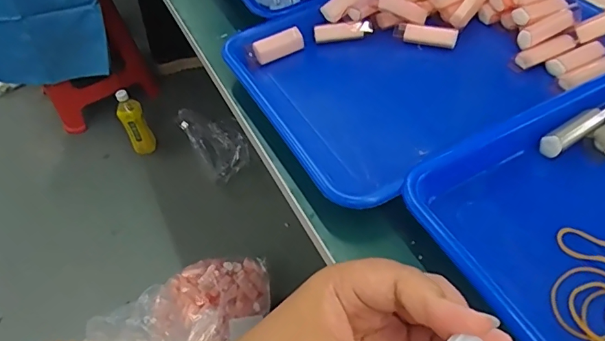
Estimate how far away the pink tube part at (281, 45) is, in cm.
47.8
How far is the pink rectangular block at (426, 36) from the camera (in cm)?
46.6
